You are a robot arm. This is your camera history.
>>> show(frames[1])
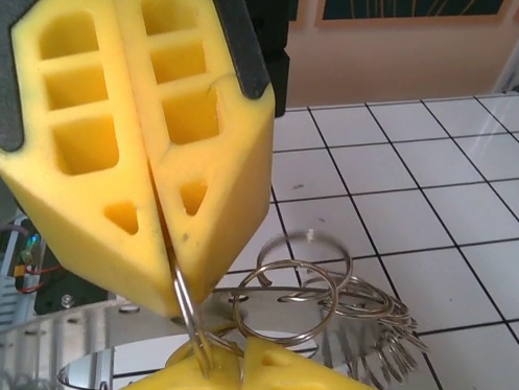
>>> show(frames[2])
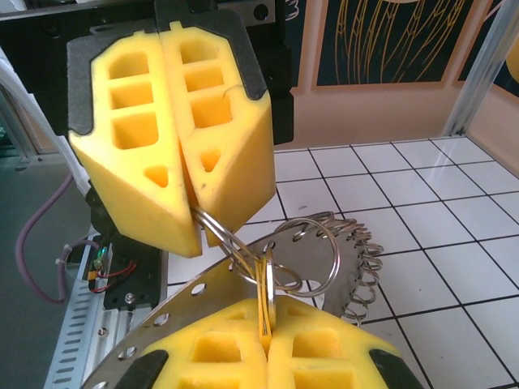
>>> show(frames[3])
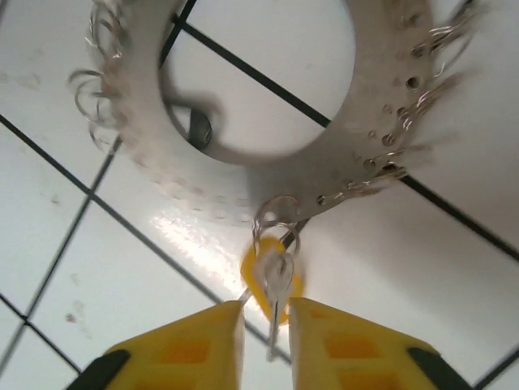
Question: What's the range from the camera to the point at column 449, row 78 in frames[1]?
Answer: Maybe 80.5 cm.

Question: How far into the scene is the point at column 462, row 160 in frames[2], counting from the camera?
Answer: Roughly 69.9 cm.

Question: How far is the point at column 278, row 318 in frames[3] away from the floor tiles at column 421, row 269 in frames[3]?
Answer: About 6.6 cm.

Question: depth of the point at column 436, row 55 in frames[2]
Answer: Around 70.6 cm.

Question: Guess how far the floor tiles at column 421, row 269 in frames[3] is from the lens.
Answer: It's roughly 13.2 cm from the lens.

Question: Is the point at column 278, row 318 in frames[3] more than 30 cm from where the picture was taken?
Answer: No.

